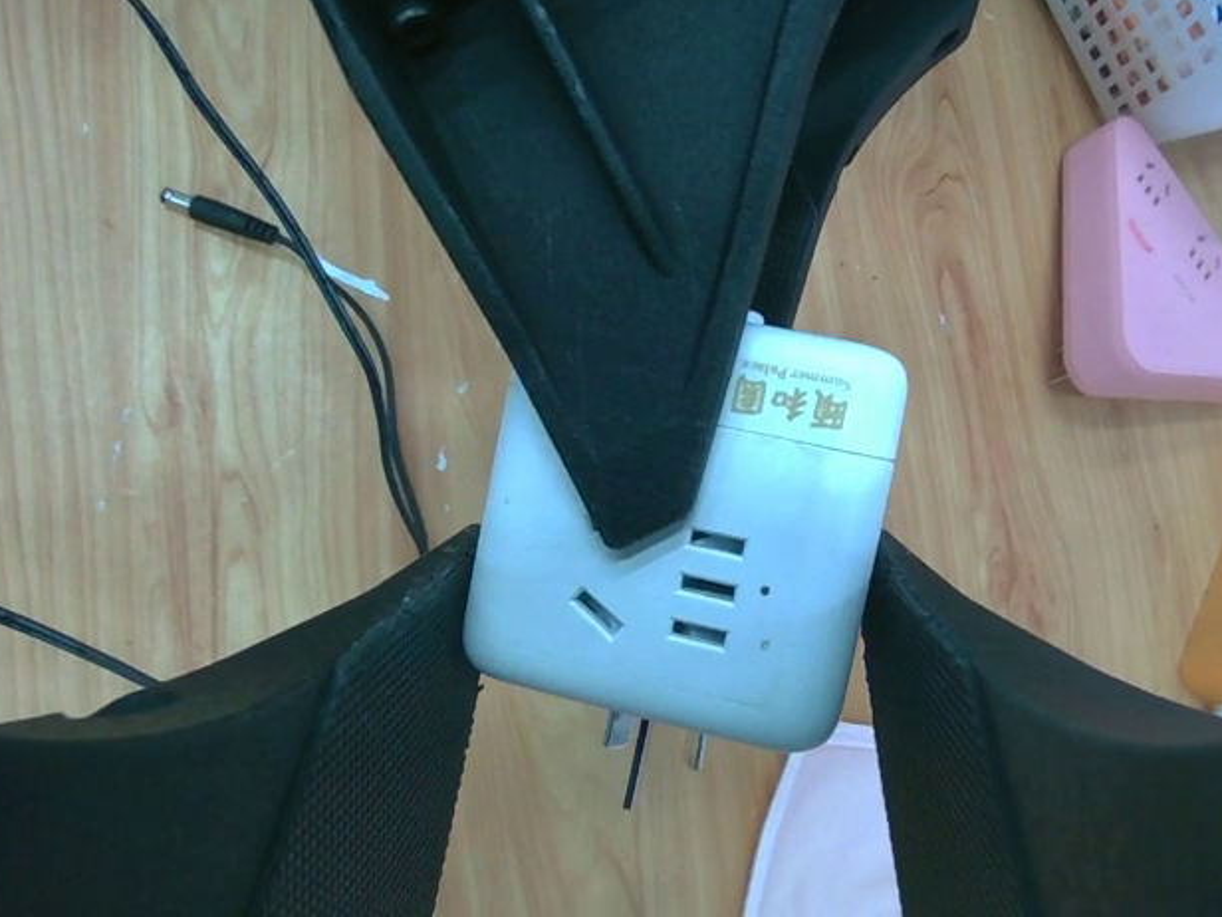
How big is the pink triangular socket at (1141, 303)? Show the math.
Real size ≈ 11.9 cm
Endpoints: (1061, 186), (1209, 402)
Size in pixels = sqrt((1209 - 1061)^2 + (402 - 186)^2) = 262 px
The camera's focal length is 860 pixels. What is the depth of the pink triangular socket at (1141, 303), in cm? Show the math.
Distance from the camera = focal length * real size / size in pixels = 860 * 11.9 / 262 = 39.1 cm
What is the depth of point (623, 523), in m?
0.11
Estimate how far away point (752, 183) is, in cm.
10.5
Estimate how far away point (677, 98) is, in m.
0.10
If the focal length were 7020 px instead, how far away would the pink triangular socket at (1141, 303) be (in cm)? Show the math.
Distance from the camera = focal length * real size / size in pixels = 7020 * 11.9 / 262 = 318.8 cm
